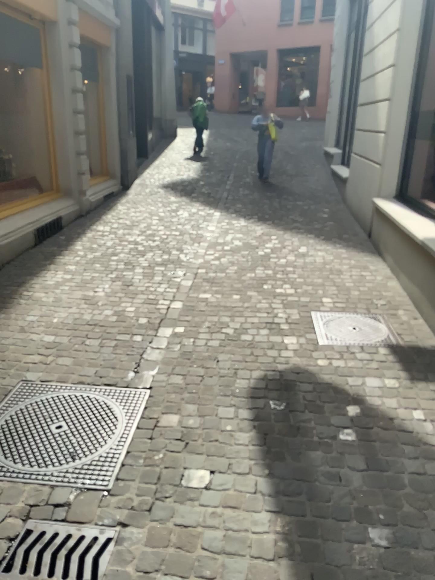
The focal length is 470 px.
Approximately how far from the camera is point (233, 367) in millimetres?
3148

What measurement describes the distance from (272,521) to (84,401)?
4.36ft

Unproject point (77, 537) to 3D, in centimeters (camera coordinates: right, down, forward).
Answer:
(-56, 101, 189)

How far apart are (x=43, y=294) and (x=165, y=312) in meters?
1.16

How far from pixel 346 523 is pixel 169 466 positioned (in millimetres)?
822

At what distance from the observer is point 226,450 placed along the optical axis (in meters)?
2.36

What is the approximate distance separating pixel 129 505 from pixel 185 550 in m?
0.34

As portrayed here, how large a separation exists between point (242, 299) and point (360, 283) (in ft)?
3.97

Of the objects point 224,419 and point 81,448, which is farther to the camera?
point 224,419

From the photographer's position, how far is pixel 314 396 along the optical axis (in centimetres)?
281

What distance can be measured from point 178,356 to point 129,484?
4.03 feet

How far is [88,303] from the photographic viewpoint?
410 centimetres

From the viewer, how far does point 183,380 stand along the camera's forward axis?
2.99 m

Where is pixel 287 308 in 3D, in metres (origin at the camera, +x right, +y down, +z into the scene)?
(0.61, 0.21, 4.07)

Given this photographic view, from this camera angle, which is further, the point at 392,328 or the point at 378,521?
the point at 392,328

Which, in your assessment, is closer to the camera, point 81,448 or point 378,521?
point 378,521

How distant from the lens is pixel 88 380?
297cm

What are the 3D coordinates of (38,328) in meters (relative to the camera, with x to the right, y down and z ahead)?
(-1.35, 0.34, 3.60)

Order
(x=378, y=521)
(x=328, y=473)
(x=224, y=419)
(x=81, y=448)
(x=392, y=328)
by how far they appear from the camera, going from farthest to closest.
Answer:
1. (x=392, y=328)
2. (x=224, y=419)
3. (x=81, y=448)
4. (x=328, y=473)
5. (x=378, y=521)

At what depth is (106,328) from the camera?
366 centimetres

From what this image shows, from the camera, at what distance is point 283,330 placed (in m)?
3.66

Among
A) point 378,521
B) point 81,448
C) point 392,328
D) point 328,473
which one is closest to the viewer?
point 378,521

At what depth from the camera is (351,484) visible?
213cm
